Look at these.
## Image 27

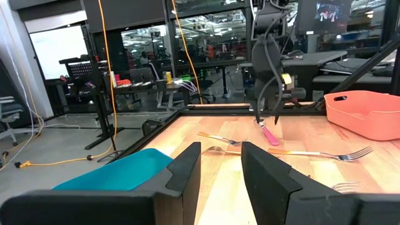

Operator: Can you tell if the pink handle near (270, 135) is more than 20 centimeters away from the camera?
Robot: yep
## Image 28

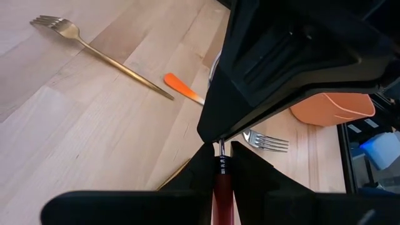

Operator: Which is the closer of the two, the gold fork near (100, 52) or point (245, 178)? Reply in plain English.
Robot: Measured from the camera, the closer of the gold fork near (100, 52) and point (245, 178) is point (245, 178).
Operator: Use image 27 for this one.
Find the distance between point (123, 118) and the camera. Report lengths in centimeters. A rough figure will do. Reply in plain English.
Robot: The depth at point (123, 118) is 385 centimeters.
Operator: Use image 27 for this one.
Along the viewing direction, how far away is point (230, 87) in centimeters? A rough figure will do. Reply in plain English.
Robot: The distance from the camera to point (230, 87) comes out to 355 centimeters.
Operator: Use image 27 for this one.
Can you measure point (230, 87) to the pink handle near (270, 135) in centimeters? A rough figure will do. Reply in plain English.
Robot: Measured in 3D, the distance from point (230, 87) to the pink handle near (270, 135) is 305 centimeters.
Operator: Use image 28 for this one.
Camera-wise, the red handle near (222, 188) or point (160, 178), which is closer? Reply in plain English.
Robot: Between the red handle near (222, 188) and point (160, 178), the one more in the foreground is the red handle near (222, 188).
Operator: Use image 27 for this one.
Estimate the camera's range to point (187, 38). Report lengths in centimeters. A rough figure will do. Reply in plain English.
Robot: Looking through the camera, point (187, 38) is about 353 centimeters away.
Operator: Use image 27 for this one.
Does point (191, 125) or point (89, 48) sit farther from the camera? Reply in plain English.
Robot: Measured from the camera, the farther of point (191, 125) and point (89, 48) is point (89, 48).
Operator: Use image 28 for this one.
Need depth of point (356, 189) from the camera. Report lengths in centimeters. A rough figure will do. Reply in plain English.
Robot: Point (356, 189) is at a depth of 36 centimeters.
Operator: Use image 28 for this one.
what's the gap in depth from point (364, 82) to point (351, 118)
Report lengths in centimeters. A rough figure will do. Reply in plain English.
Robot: With point (364, 82) set to zero depth, point (351, 118) sits at 28 centimeters.
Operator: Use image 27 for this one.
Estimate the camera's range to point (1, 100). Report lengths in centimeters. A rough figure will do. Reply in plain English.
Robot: Point (1, 100) sits 331 centimeters from the camera.
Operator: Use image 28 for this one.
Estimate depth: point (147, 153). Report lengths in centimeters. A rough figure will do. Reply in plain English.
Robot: From where the picture was taken, point (147, 153) is about 22 centimeters away.
